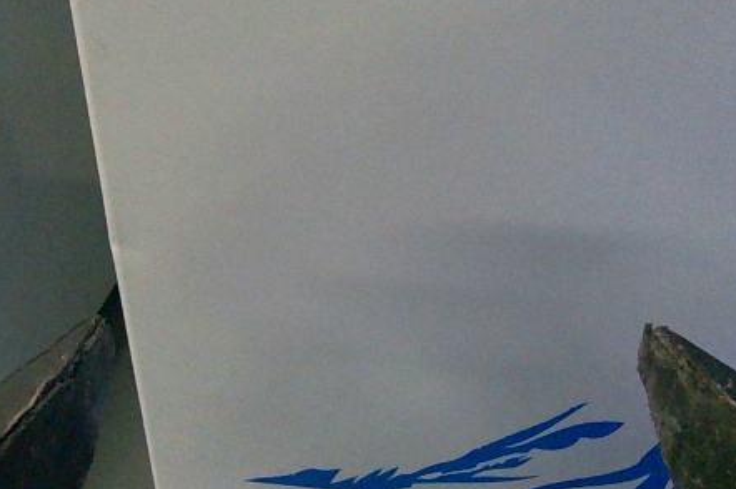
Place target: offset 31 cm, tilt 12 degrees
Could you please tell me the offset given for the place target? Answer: The offset given for the place target is 31 cm.
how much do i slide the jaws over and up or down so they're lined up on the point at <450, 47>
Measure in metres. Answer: Slide 0.021 metres right and 0.026 metres up.
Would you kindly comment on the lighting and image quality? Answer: Dim, grainy and slightly soft.
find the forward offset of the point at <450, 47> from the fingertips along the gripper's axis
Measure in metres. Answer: The point at <450, 47> is 0.068 metres ahead.
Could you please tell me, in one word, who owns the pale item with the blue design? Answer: Unknown
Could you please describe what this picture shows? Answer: A pale, flat surface with a blue feathery design near the bottom fills most of the view, with a dark, worn gripper finger on each side and a dark grey-green area at the left.
